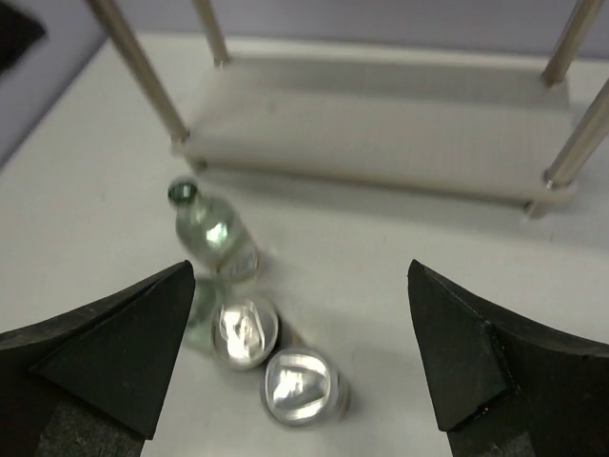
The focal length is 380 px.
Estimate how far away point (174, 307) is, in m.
0.131
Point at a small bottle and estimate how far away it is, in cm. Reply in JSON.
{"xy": [210, 228], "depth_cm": 35.1}
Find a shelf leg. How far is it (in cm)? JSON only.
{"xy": [143, 67], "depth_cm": 40.2}
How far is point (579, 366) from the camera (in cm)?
5.3
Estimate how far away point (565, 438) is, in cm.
6.0
